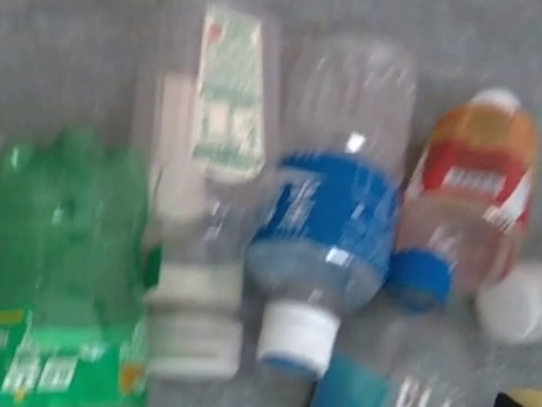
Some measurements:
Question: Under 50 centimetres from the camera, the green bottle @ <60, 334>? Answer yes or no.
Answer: Yes.

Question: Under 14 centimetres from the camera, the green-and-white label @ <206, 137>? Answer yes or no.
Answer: No.

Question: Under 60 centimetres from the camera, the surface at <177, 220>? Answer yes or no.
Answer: Yes.

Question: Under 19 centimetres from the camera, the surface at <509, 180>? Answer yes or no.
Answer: No.

